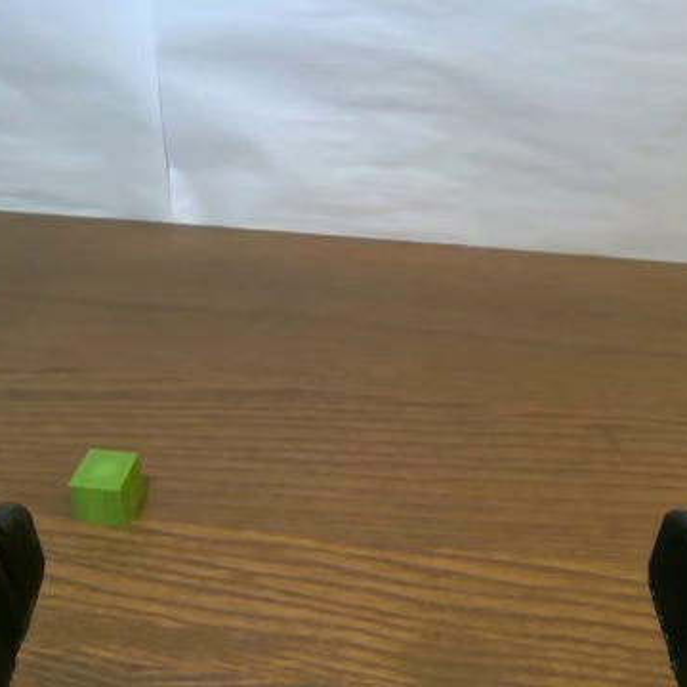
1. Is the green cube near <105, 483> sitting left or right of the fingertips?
It's left for the green cube near <105, 483>.
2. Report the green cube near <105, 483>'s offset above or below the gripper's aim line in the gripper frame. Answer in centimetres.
Move the gripper 12.6 centimetres down.
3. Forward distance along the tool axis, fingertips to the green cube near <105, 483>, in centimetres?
16.0 centimetres from the fingertips.
